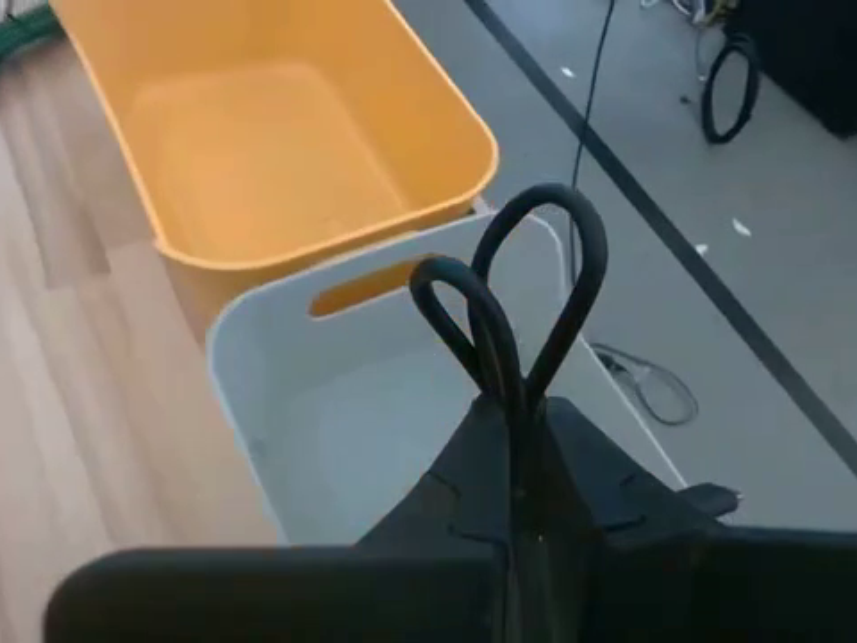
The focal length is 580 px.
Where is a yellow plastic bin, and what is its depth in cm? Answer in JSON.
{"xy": [309, 149], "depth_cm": 33.0}
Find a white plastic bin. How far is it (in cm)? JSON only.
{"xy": [345, 386], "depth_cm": 26.1}
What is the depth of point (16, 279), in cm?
26.0
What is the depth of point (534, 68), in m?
1.82
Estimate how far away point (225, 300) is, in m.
0.21
